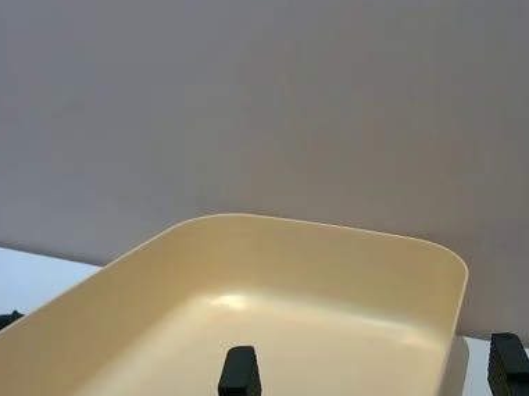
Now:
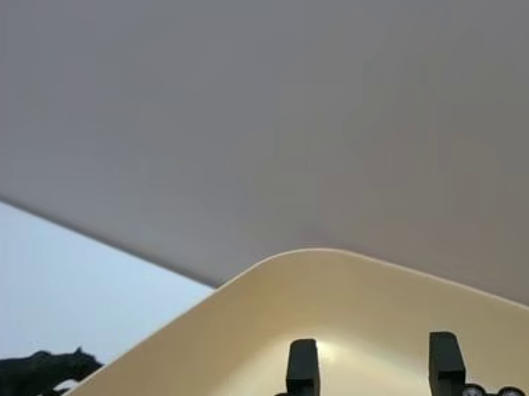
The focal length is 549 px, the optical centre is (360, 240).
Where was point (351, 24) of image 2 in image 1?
[242, 30]
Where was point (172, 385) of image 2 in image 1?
[110, 324]
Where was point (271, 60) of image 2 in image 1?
[177, 61]
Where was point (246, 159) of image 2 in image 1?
[156, 147]
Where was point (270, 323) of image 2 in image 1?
[186, 280]
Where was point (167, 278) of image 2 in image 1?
[80, 269]
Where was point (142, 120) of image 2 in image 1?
[56, 122]
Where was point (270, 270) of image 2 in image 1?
[184, 233]
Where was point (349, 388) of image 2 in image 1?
[258, 325]
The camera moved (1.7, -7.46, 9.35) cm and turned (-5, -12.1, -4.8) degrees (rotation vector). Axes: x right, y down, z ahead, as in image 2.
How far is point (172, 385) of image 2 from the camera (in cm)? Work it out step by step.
Same point in image 1: (110, 324)
Lens distortion: small
Corrected for the turn = (110, 324) rotated by (5, 12.1, 4.8) degrees = (237, 256)
Parallax in y = 256 - 385 = -129 px
Pixels from centre = 256 - 240 = 16 px
Depth = (focal length · move down - pixels from centre · move ahead) / parallax = (549 · (-7.46) - 16 · 9.35) / (-129) = (-4095.54 - 149.6) / (-129) = -4245.14 / (-129) = 32.9 cm
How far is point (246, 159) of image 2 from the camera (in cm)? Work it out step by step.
Same point in image 1: (156, 147)
Lens distortion: small
Corrected for the turn = (156, 147) rotated by (5, 12.1, 4.8) degrees = (287, 91)
Parallax in y = 91 - 159 = -68 px
Pixels from centre = 91 - 240 = -149 px
Depth = (focal length · move down - pixels from centre · move ahead) / parallax = (549 · (-7.46) - (-149) · 9.35) / (-68) = (-4095.54 - (-1393.15)) / (-68) = -2702.39 / (-68) = 39.7 cm
